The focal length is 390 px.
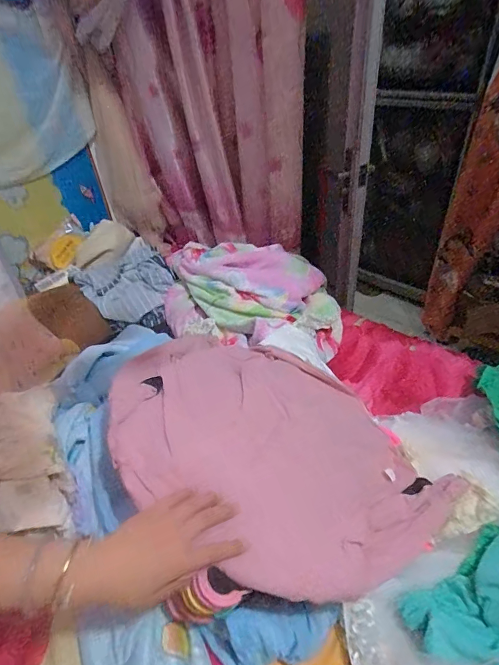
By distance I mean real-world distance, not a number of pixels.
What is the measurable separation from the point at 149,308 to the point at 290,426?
55.5 centimetres

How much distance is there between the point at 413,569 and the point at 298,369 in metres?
0.326

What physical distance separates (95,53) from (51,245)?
0.513 metres

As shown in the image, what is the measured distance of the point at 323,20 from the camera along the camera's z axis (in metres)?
0.848

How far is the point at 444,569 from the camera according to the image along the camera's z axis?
1.659 ft

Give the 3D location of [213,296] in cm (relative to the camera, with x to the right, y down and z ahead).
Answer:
(-8.4, -8.4, 91.1)

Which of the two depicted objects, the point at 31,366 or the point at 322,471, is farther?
the point at 31,366

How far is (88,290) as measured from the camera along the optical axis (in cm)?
100.1

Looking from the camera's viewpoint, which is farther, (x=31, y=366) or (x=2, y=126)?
(x=2, y=126)

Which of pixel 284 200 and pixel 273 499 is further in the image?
pixel 284 200

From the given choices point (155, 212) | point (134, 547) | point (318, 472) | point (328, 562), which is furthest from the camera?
point (155, 212)

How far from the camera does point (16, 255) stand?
3.727 ft

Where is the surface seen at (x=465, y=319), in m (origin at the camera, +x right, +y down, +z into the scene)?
(0.893, -0.054, 1.612)

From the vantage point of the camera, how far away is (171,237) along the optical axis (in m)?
1.308

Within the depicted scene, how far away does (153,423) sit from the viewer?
517 millimetres

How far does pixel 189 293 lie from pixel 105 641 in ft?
2.236

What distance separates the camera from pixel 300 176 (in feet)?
3.352

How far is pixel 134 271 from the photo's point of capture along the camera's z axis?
1.014 m

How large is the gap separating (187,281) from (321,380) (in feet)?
1.463

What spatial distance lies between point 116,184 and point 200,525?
108.4 centimetres

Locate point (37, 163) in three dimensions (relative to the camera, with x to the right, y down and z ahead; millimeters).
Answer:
(-580, -464, 1066)

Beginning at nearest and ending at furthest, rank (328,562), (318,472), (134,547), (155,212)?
(134,547) < (328,562) < (318,472) < (155,212)

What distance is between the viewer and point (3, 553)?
0.340 m
